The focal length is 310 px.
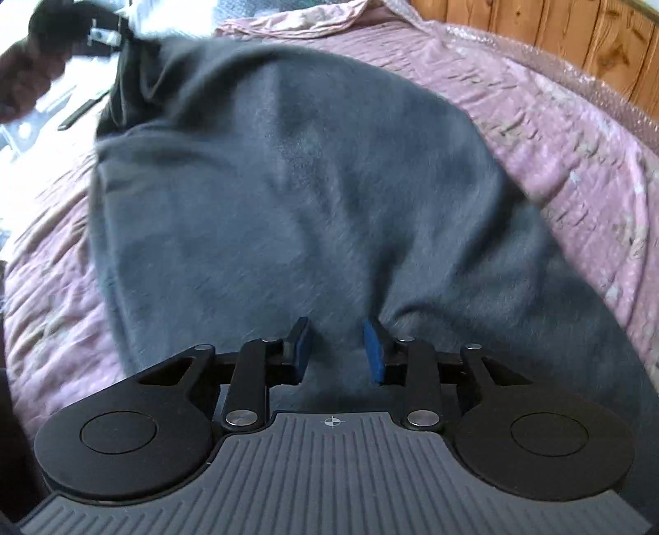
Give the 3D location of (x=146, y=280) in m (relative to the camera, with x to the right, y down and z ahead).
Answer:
(-0.104, 0.002, 0.145)

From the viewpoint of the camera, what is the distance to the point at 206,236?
158 millimetres

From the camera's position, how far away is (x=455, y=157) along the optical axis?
0.532 ft

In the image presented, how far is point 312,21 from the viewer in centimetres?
44.1

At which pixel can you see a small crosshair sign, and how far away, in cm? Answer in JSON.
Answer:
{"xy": [330, 421], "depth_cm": 5.8}

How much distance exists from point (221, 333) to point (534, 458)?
0.423 feet

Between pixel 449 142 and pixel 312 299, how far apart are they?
125 millimetres

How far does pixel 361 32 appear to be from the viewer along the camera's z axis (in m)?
0.432

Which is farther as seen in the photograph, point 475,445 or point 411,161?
point 411,161

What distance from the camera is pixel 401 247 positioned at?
0.149 m

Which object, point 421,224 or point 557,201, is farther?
point 557,201

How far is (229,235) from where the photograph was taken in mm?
157

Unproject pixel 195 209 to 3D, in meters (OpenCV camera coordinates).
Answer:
(-0.085, -0.040, 0.167)

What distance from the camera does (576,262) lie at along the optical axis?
181 millimetres

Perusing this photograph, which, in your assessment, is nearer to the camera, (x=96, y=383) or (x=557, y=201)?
(x=96, y=383)

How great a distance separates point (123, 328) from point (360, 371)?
127mm

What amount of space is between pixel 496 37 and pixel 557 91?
0.433ft

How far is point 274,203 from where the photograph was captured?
164 millimetres
